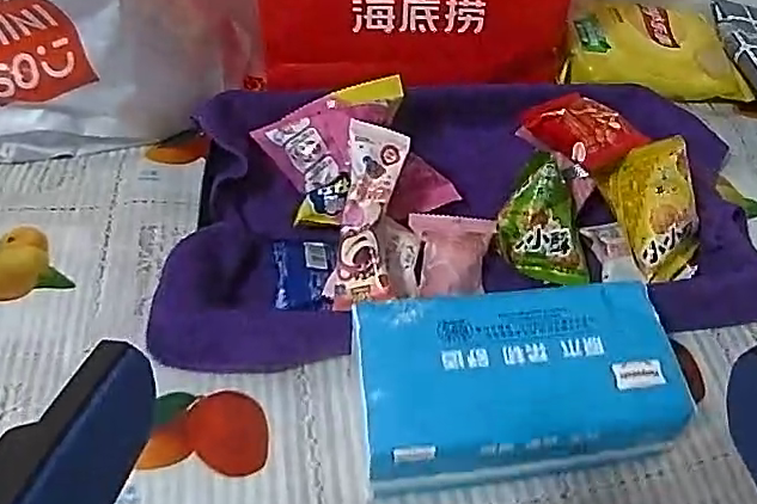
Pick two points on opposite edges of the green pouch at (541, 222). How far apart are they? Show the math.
Physical size ≈ 5.4 cm
Edge pixels: (494, 235), (578, 213)
Size in pixels = √((578 - 494)² + (235 - 213)²) = 87 px
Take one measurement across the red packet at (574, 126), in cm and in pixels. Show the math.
Physical size ≈ 6.2 cm
Edge pixels: (540, 105), (624, 156)
Size in pixels = √((624 - 540)² + (156 - 105)²) = 98 px
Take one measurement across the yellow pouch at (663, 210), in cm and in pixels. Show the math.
Physical size ≈ 4.9 cm
Edge pixels: (617, 222), (696, 202)
Size in pixels = √((696 - 617)² + (222 - 202)²) = 81 px
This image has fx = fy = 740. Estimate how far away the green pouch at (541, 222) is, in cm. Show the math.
Depth = focal length · physical size / size in pixels = 740 · 5.4 / 87 = 45.9 cm
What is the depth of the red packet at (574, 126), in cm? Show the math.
Depth = focal length · physical size / size in pixels = 740 · 6.2 / 98 = 46.8 cm
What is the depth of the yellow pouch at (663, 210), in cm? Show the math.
Depth = focal length · physical size / size in pixels = 740 · 4.9 / 81 = 44.8 cm
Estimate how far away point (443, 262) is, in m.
0.414
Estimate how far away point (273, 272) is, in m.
0.428
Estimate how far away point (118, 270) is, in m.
0.423
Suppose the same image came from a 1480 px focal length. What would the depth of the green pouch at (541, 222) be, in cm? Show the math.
Depth = focal length · physical size / size in pixels = 1480 · 5.4 / 87 = 91.9 cm
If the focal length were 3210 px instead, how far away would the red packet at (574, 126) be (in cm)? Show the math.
Depth = focal length · physical size / size in pixels = 3210 · 6.2 / 98 = 203.1 cm
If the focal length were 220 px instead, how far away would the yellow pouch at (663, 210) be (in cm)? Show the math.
Depth = focal length · physical size / size in pixels = 220 · 4.9 / 81 = 13.3 cm
